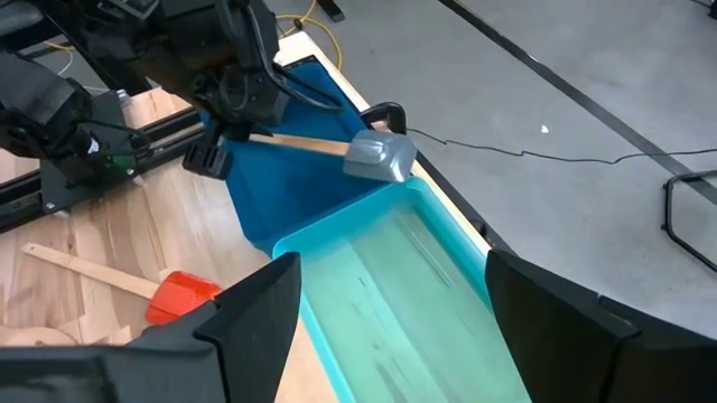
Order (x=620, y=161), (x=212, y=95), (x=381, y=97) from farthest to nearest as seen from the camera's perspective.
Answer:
(x=381, y=97) → (x=620, y=161) → (x=212, y=95)

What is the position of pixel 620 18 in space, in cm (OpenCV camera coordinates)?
(142.6, -103.8, 201.6)

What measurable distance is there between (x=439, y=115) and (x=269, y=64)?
4.803ft

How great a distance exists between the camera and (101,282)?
1.453ft

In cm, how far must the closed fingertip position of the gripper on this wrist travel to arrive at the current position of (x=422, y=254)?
33.2

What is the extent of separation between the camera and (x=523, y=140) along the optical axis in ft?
5.196

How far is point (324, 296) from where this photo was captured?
16.31 inches

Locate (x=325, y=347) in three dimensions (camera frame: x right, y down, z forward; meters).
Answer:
(-0.043, 0.154, 0.385)

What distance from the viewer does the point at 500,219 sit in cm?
138.3

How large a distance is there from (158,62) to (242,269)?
9.58 inches

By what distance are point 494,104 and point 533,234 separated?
0.692 meters

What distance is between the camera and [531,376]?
84 millimetres

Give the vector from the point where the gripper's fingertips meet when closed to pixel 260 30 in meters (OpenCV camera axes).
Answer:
(-0.101, -0.166, 0.200)

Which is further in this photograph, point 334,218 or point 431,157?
point 431,157

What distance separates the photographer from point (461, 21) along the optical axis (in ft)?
6.894

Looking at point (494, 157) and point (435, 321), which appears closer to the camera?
point (435, 321)

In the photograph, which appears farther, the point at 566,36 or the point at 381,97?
the point at 566,36

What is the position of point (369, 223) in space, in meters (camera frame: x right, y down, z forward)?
(0.004, 0.025, 0.450)

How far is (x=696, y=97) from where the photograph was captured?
1.658 meters

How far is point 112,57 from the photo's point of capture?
0.973 ft

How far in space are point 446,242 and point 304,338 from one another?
192 millimetres

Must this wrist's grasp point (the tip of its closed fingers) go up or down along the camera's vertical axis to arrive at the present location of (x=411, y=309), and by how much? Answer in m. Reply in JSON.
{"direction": "down", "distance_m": 0.099}

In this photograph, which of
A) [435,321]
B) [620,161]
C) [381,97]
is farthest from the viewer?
[381,97]

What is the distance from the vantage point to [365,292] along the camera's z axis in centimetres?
41.4

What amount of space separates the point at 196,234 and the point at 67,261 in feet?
0.538

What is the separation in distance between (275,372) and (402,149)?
358 mm

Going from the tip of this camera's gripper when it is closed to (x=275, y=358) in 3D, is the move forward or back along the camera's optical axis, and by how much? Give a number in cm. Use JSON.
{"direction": "back", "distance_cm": 2.6}
